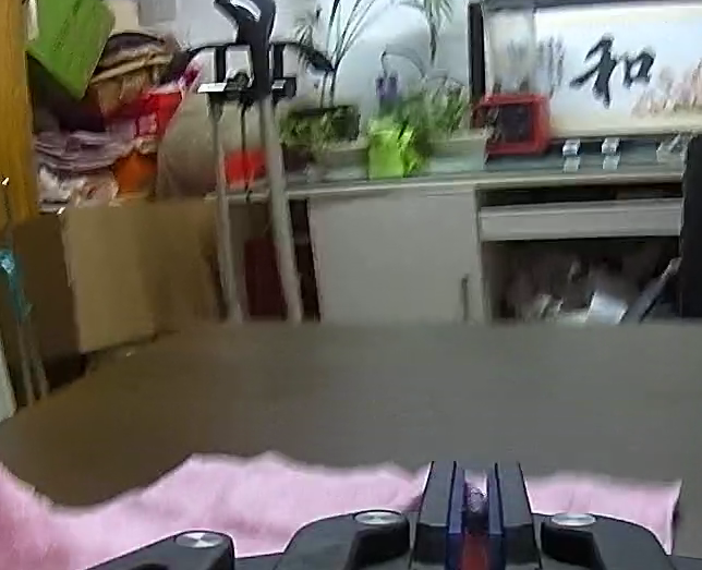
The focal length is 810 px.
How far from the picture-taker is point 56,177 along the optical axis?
2.275 metres

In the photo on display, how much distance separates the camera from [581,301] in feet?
6.032

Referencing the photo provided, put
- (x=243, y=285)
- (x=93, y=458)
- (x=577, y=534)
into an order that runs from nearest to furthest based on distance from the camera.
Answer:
(x=577, y=534) < (x=93, y=458) < (x=243, y=285)

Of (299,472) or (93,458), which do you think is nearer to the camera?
(299,472)

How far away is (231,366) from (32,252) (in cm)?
120.9

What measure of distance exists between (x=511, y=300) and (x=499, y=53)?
0.692 meters

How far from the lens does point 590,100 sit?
220.0 centimetres

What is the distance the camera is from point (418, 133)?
1.985 m

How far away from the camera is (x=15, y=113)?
2.079 m

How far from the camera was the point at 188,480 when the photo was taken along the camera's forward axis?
1.720 feet

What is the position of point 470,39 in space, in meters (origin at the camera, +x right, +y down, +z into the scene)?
(0.341, -0.734, 2.337)

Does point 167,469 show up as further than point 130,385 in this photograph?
No

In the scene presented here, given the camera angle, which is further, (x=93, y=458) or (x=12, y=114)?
(x=12, y=114)

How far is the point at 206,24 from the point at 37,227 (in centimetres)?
118.9

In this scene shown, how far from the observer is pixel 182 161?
230.2cm

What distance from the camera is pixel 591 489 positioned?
0.449 metres

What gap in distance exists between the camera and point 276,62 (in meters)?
1.800

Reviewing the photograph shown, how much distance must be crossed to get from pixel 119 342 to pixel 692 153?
136.3 cm

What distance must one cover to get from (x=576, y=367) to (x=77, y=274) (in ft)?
4.574

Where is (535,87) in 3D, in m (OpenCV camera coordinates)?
(0.489, -0.537, 2.117)

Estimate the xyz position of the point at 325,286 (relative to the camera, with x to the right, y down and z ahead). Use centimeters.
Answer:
(-6.4, 0.2, 202.1)

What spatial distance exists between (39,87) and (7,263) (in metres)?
0.950

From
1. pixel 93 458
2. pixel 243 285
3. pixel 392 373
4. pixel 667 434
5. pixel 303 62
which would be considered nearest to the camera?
pixel 667 434
